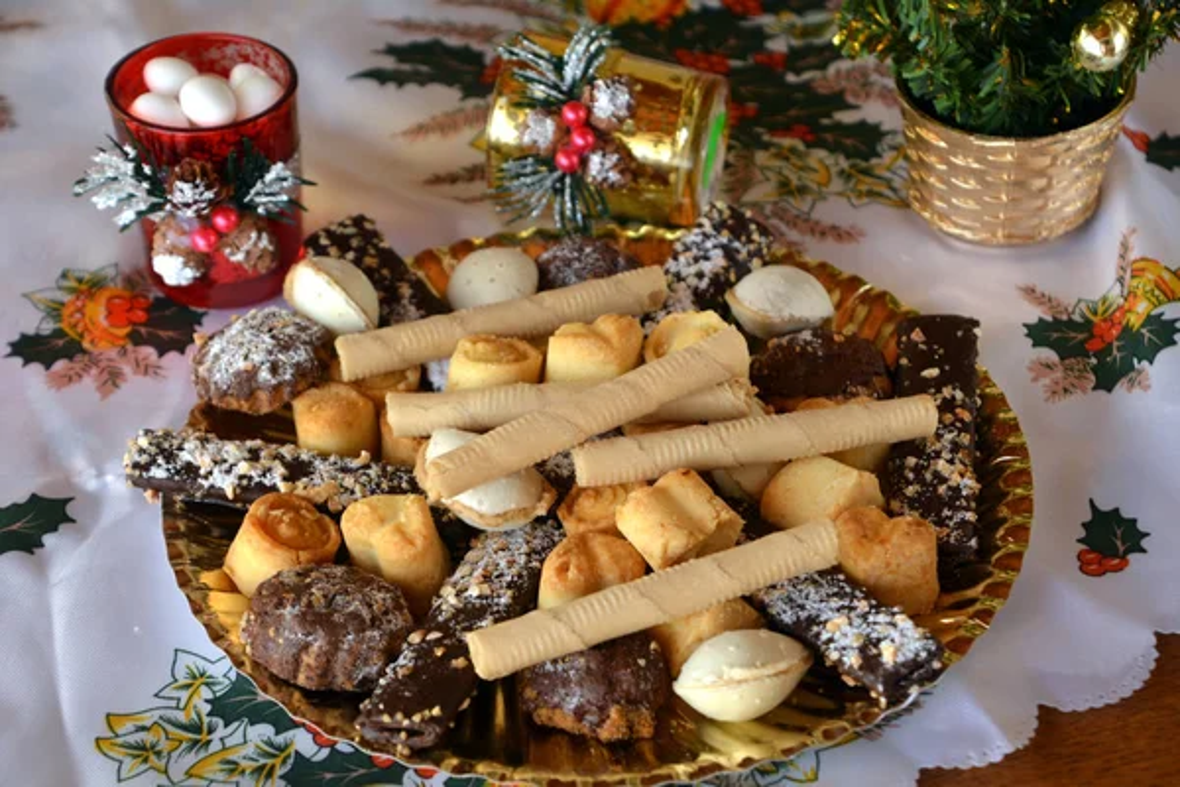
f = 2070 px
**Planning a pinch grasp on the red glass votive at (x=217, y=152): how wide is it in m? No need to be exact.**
0.07

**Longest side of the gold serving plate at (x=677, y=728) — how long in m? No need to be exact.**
0.26

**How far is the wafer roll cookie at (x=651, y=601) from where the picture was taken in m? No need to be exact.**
0.66

